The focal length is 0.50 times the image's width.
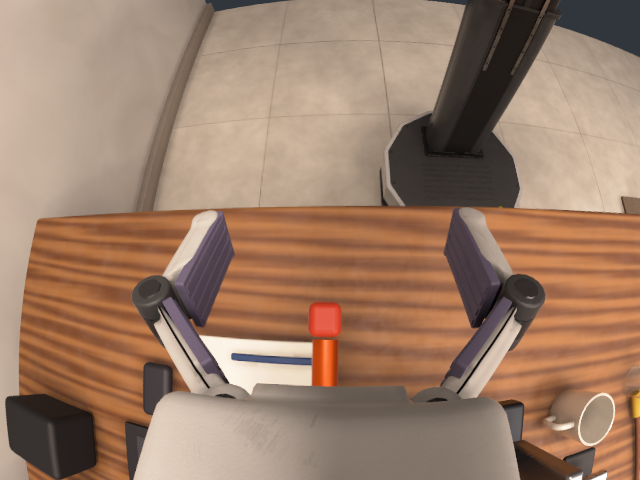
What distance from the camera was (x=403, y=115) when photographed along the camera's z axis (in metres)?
1.475

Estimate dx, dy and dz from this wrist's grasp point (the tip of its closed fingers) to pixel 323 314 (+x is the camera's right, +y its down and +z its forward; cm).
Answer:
(-0.5, 5.7, 8.8)

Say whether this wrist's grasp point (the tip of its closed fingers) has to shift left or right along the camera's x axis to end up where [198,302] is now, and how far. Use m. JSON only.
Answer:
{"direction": "left", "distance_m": 0.051}

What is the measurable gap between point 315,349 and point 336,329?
24 mm

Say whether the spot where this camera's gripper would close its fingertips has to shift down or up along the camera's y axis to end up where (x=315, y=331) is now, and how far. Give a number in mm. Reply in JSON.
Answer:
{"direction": "down", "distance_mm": 69}

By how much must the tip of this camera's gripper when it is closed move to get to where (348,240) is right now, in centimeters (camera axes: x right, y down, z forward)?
(4.0, 0.5, 40.1)

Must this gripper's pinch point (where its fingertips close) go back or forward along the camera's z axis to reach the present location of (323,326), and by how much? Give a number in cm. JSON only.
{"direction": "forward", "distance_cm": 8.5}

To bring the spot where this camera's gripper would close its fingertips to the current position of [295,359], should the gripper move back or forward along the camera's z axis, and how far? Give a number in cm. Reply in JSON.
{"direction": "forward", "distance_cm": 32.7}

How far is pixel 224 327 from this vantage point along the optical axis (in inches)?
20.12

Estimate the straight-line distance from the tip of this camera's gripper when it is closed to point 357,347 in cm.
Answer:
39.3

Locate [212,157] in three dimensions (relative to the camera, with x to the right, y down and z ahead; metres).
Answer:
(-0.532, -0.408, 1.494)

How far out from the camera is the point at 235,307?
20.46 inches

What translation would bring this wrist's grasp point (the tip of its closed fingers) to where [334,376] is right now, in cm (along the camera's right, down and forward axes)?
(0.3, 10.4, 8.5)

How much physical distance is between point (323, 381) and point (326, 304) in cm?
5.7

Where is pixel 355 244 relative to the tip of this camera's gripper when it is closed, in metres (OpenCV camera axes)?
(0.052, 0.011, 0.398)

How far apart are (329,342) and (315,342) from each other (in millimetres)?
11

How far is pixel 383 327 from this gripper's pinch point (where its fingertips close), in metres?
0.394

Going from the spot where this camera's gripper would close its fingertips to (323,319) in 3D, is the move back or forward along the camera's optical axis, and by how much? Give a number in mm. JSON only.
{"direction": "forward", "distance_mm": 87}

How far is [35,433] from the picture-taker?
344 millimetres

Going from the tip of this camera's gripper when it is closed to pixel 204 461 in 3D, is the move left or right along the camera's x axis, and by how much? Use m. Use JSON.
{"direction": "left", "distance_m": 0.027}
